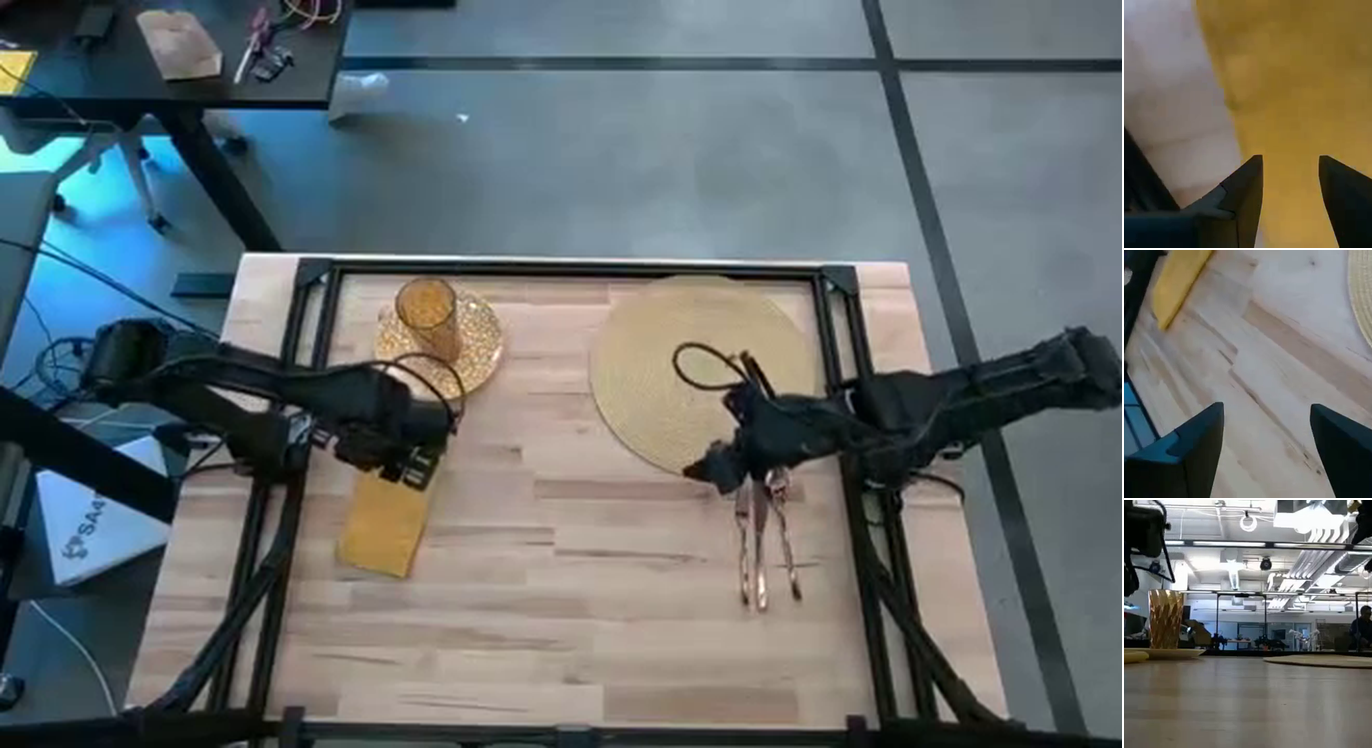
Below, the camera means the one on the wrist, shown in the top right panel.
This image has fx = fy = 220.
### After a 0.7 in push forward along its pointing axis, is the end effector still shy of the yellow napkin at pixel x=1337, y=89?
yes

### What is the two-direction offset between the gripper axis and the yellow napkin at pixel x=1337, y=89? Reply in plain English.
You'd go 1.2 in to the right and 1.2 in up.

